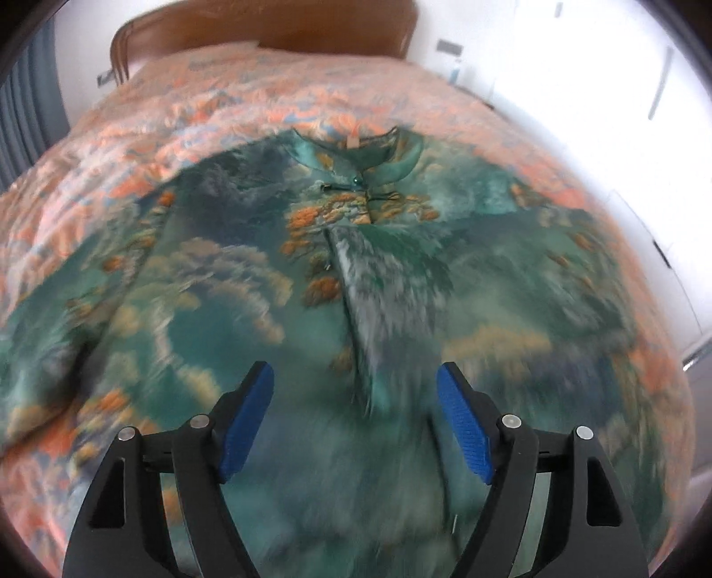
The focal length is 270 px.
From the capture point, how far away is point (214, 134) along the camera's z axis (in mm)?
321

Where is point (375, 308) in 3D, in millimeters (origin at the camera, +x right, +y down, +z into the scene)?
(14, 10, 176)

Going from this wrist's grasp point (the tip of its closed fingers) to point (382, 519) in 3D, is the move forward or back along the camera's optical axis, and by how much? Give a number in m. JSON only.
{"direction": "back", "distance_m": 0.032}

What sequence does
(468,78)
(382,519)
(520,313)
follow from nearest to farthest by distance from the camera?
1. (382,519)
2. (520,313)
3. (468,78)

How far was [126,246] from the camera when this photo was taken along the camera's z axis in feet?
0.528

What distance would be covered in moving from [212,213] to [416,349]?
0.599 feet

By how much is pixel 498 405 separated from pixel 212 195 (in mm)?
263

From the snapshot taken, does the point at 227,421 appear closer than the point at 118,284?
Yes

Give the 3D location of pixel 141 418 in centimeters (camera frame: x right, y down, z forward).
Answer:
(-11.8, 7.0, 10.5)

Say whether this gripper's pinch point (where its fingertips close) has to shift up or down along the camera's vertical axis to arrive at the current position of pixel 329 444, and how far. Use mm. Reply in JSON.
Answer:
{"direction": "down", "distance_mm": 41}

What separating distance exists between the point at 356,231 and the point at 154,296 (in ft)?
0.507

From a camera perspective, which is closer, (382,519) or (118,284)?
(382,519)

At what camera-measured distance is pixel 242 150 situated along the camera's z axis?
23.1 cm

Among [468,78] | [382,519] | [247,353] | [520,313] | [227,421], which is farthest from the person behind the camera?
[468,78]

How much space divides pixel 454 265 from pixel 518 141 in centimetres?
50.5

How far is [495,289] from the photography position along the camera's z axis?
0.195 metres

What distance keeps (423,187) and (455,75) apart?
175.5cm

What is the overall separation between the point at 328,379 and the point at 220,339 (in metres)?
0.067

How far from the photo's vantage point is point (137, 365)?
12.1 cm

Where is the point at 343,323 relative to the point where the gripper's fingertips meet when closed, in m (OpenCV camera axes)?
(-0.006, -0.016, 0.036)

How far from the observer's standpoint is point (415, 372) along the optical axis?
15.3cm

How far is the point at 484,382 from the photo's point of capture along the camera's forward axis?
0.489 ft

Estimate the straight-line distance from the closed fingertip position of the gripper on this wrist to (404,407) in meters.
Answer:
0.041

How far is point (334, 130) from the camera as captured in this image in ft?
1.068

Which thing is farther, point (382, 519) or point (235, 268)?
point (235, 268)

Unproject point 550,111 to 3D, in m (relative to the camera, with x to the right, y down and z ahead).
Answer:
(1.165, -1.068, 1.020)

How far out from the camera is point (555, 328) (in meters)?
0.174
